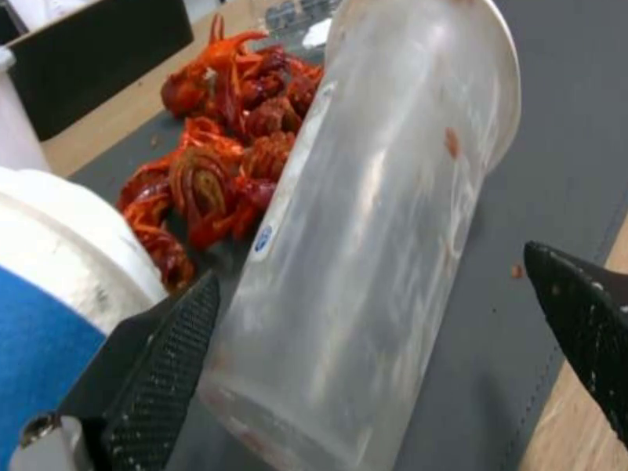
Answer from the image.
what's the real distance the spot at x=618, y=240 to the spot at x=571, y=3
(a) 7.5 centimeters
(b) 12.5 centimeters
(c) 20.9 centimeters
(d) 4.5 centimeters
c
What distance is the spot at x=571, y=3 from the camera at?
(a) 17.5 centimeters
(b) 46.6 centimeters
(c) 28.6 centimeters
c
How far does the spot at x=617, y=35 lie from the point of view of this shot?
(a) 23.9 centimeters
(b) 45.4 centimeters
a
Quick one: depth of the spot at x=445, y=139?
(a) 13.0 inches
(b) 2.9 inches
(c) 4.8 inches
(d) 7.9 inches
c
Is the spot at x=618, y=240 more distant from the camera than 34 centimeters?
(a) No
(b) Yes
a
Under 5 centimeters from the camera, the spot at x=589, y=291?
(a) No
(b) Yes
a
